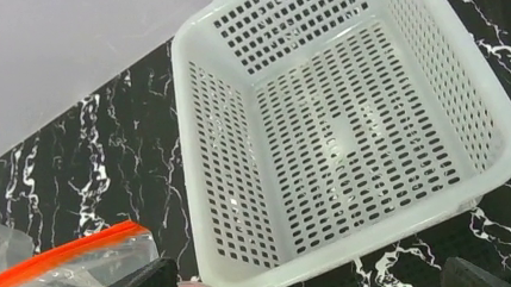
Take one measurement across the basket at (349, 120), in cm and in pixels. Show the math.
True span ≈ 26.7 cm
Edge pixels: (186, 183), (467, 32)
Apparent span = sqrt((467 - 186)^2 + (183 - 32)^2) = 319 px
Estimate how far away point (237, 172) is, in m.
0.483
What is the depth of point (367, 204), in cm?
45.2
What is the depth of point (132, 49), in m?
0.725
